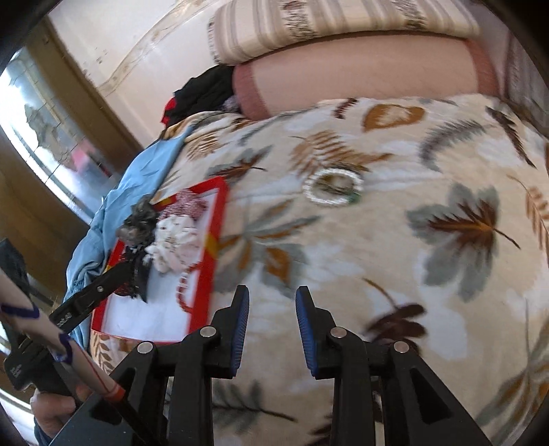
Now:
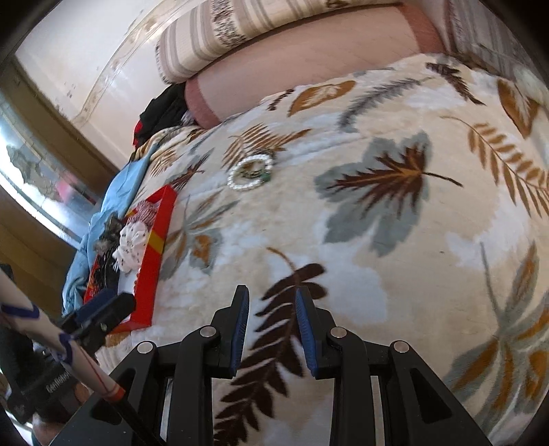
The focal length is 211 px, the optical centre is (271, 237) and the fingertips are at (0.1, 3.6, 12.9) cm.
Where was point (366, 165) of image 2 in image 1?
[451, 210]
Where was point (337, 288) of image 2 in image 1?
[433, 328]
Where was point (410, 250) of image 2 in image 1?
[484, 299]
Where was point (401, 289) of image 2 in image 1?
[477, 331]
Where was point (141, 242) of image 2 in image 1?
[189, 241]
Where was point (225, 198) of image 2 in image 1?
[303, 209]
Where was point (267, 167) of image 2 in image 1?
[357, 187]
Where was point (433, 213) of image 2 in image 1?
[499, 269]
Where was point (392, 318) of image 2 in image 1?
[470, 355]
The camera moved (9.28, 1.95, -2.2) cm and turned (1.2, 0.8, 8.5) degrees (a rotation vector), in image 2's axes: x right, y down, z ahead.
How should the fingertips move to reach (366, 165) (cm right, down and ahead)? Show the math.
Same point in image 1: (451, 210)
Lens distortion: too large to triangulate
Depth by eye ~ 19.5 cm
Right of the camera ~ 10.0 cm
Down from the camera ~ -7.5 cm
Offset = (right, down, depth) - fingertips = (10.0, -7.5, 19.5) - (0.1, 3.6, 12.9) = (9.9, -11.1, 6.6) cm
Would the fingertips close on that exact spot? no
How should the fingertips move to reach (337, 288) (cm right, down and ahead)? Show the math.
Same point in image 1: (433, 328)
Lens distortion: too large to triangulate
Depth by eye ~ 14.4 cm
Right of the camera ~ 4.8 cm
Down from the camera ~ 3.7 cm
Offset = (right, down, depth) - fingertips = (4.8, 3.7, 14.4) - (0.1, 3.6, 12.9) = (4.7, 0.1, 1.5) cm
Would the fingertips close on that exact spot? maybe
